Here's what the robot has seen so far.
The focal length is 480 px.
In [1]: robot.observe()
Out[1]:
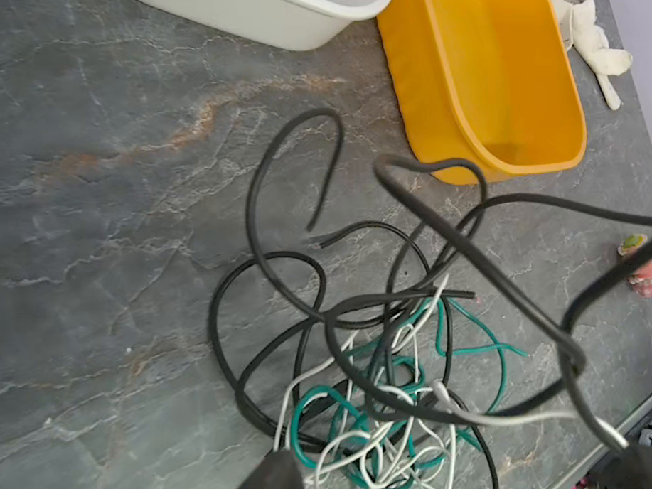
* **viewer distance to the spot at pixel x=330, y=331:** 11.1 in
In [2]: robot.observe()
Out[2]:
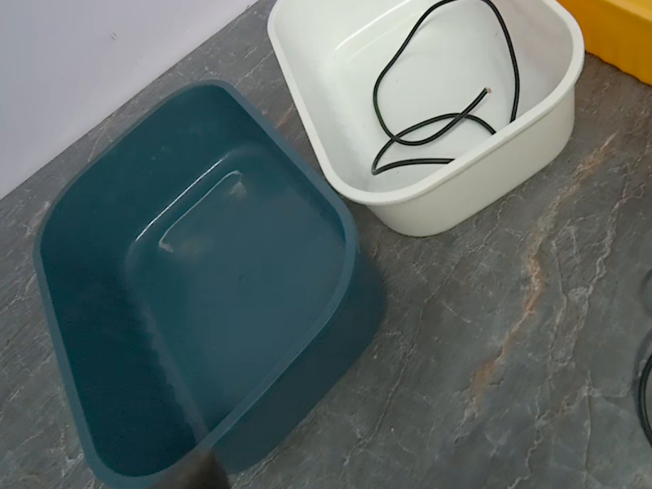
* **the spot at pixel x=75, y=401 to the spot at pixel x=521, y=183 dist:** 10.5 in
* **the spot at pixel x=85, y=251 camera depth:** 15.8 in
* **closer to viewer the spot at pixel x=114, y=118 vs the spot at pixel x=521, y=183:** The spot at pixel x=521, y=183
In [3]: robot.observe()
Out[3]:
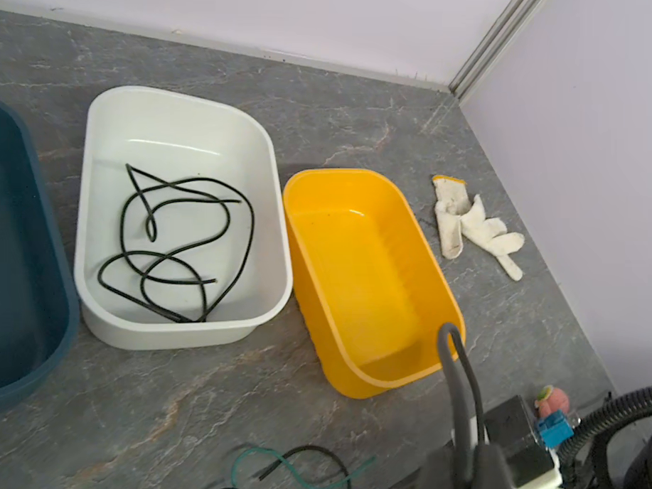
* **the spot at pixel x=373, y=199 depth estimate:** 24.5 in
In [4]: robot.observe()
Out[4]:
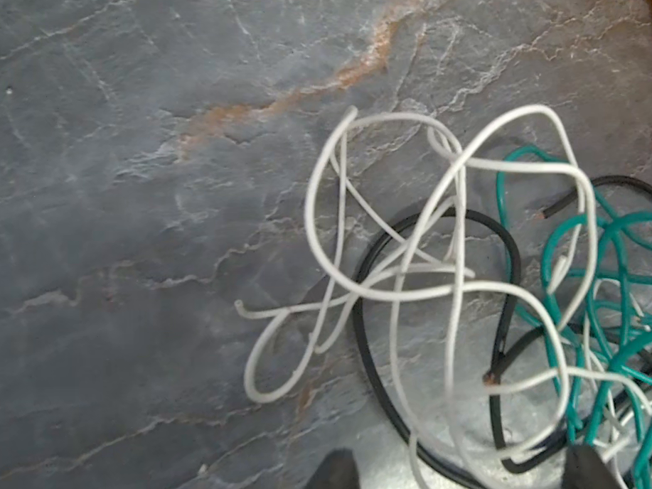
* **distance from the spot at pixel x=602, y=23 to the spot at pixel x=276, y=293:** 6.9 in
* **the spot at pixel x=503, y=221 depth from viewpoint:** 6.8 in
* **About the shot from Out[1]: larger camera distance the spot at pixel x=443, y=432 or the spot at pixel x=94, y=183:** The spot at pixel x=443, y=432
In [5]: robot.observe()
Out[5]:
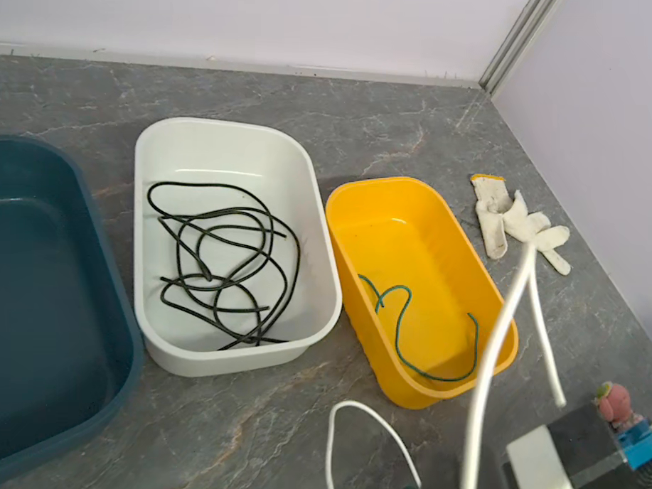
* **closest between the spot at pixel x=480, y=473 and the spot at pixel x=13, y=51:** The spot at pixel x=480, y=473
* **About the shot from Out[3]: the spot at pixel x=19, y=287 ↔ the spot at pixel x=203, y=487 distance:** 8.1 in
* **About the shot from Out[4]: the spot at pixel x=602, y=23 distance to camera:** 7.4 in
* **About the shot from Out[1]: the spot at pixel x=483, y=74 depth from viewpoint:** 15.9 in
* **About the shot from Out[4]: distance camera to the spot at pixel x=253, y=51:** 6.7 in
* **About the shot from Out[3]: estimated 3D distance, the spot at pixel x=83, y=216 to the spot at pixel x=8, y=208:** 3.4 in
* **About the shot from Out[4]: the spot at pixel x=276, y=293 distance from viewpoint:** 6.5 in
